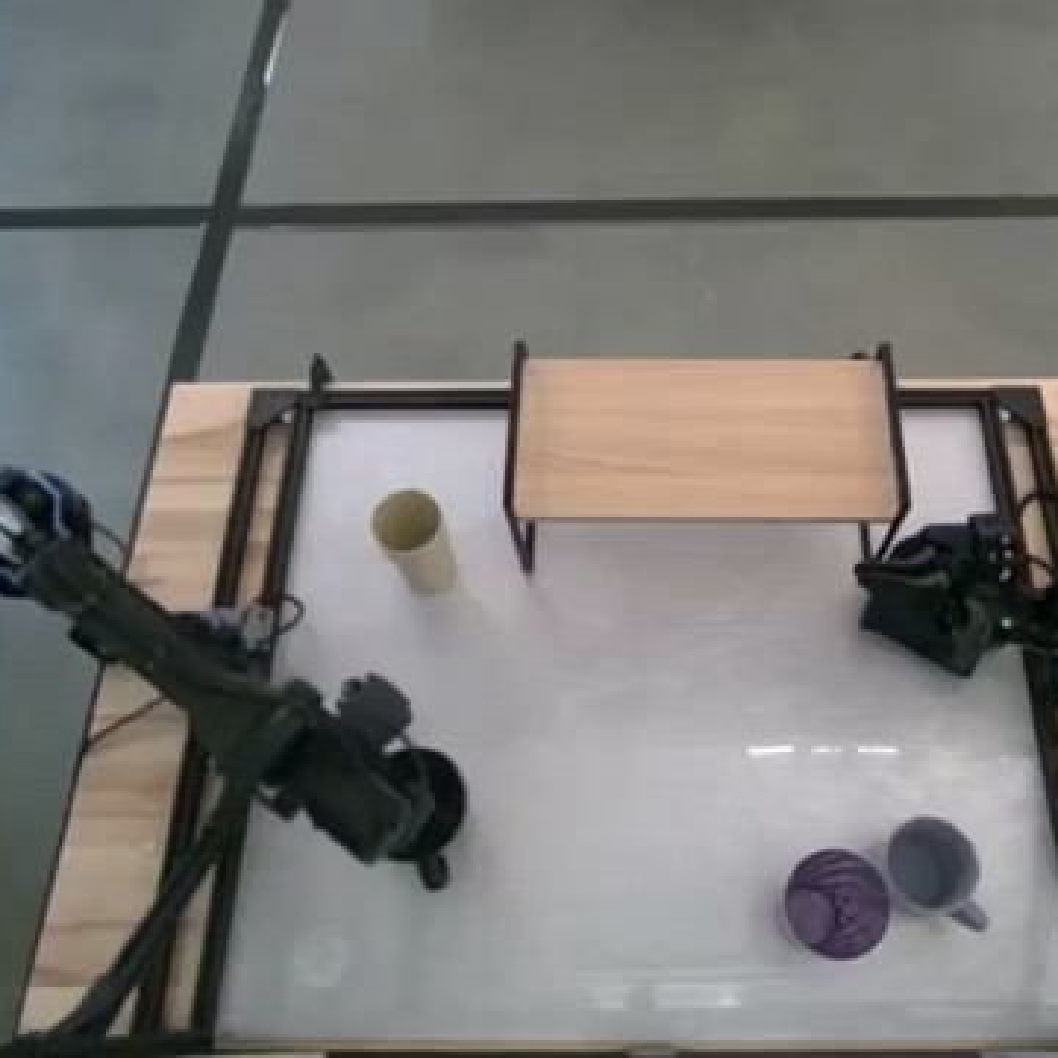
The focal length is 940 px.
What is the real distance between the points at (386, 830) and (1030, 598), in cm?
58.5
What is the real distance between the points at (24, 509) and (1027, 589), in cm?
82.2
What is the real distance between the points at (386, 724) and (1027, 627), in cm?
57.5
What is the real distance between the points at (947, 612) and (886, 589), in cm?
5.6
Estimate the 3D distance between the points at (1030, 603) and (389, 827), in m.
0.58
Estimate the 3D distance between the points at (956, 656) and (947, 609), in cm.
5.1
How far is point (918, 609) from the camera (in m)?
0.84
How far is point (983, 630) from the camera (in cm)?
76.8
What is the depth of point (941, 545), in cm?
89.9
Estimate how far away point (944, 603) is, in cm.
81.6
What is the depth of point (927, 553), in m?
0.87
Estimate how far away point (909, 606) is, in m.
0.84
